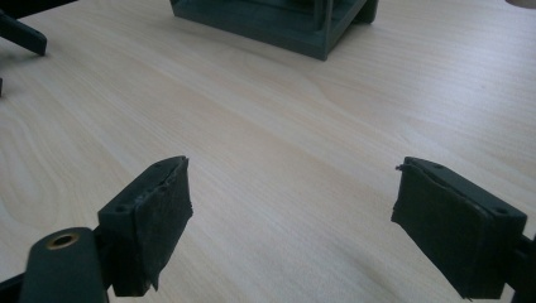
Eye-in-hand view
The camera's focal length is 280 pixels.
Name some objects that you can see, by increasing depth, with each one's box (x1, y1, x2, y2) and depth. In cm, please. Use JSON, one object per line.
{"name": "black plastic part", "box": [19, 227, 107, 303], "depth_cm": 6.3}
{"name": "black plastic part", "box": [96, 157, 192, 297], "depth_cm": 7.9}
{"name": "black plastic part", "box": [392, 158, 527, 299], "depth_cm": 8.1}
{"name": "black plastic part", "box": [171, 0, 378, 59], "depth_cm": 24.5}

